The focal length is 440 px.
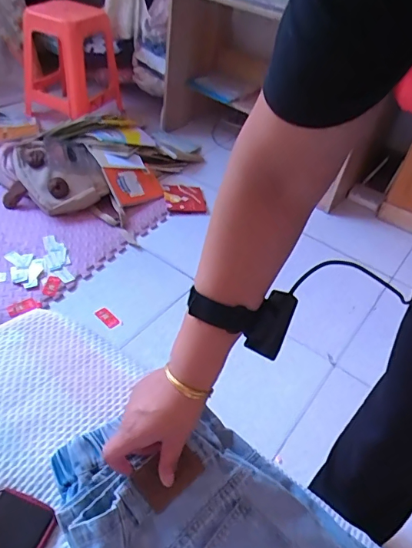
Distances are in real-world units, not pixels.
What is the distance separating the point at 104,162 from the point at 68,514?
5.135 feet

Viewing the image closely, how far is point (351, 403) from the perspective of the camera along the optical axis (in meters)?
1.246

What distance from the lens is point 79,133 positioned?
194.9cm

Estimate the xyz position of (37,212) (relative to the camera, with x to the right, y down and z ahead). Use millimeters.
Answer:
(-675, -244, 1748)

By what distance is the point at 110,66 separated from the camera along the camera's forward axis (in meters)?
2.346

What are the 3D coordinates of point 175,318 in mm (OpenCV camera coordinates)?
(-96, 142, 1379)

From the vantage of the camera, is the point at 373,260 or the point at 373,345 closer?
the point at 373,345

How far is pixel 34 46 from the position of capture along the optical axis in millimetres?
2209

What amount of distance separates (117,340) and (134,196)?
72.6 centimetres

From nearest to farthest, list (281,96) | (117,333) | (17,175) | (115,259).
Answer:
(281,96) < (117,333) < (115,259) < (17,175)

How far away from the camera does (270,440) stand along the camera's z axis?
3.811ft

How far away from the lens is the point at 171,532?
17.93 inches

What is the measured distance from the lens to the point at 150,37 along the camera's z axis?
2.155 metres

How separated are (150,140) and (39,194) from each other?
635 mm

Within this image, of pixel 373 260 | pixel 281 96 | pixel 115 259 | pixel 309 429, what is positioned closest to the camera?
pixel 281 96

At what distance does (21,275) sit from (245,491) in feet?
3.951

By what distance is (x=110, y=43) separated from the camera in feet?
7.629

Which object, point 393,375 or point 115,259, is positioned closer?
point 393,375

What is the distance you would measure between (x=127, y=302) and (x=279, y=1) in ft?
4.241

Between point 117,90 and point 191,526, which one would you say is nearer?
point 191,526

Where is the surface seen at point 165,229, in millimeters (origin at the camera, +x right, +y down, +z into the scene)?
(-160, -173, 1734)

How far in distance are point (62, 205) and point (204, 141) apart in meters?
0.921

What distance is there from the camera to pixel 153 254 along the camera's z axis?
163.2 centimetres
